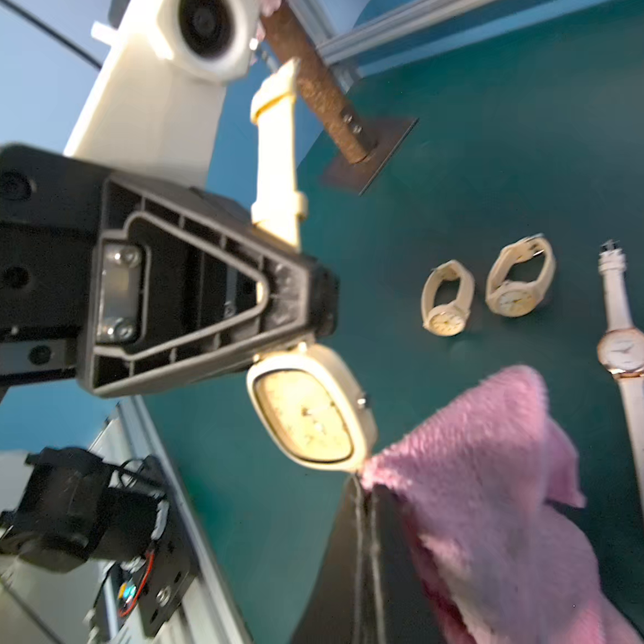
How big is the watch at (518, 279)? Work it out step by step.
Real span ≈ 7.7 cm
Edges: (502, 315), (540, 234)
Span in the image = √((540 - 502)² + (315 - 234)²) = 89 px
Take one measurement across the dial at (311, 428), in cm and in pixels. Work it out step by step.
Real span ≈ 2.7 cm
Edges: (274, 370), (332, 461)
Span in the image = √((332 - 274)² + (461 - 370)²) = 108 px
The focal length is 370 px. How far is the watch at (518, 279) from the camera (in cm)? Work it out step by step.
Depth = focal length × real span / span in the image = 370 × 7.7 / 89 = 32.0 cm
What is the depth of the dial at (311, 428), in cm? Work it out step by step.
Depth = focal length × real span / span in the image = 370 × 2.7 / 108 = 9.3 cm
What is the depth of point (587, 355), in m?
0.268
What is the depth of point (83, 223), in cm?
11.2
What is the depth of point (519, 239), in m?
0.357
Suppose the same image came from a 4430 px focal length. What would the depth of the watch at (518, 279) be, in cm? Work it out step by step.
Depth = focal length × real span / span in the image = 4430 × 7.7 / 89 = 383.3 cm
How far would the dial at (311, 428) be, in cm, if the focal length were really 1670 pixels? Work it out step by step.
Depth = focal length × real span / span in the image = 1670 × 2.7 / 108 = 41.8 cm
